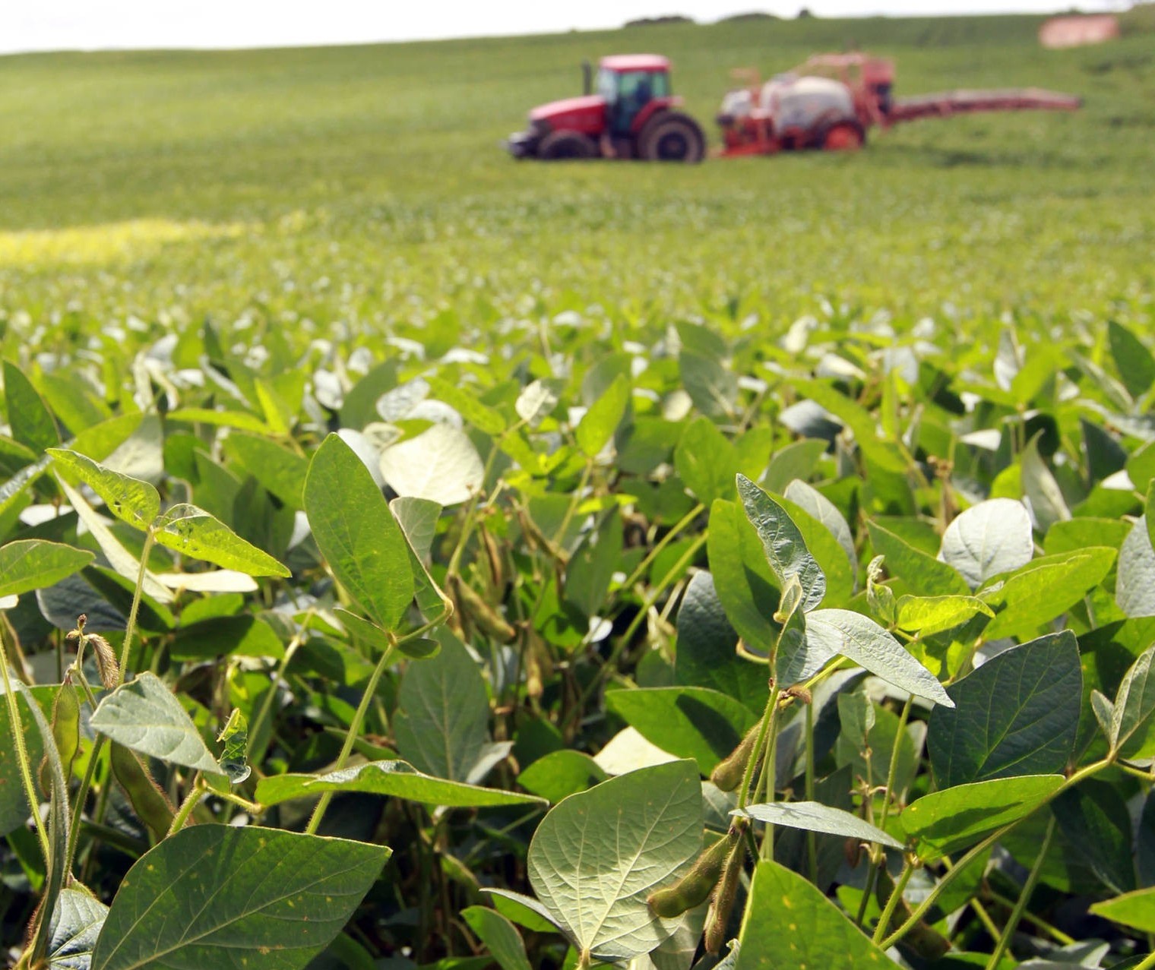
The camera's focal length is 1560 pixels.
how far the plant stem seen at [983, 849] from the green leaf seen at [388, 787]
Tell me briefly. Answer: Close to 216 millimetres.
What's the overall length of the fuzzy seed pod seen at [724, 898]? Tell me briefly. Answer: 42 millimetres.
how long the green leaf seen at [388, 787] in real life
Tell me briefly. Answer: It's 102 millimetres long.
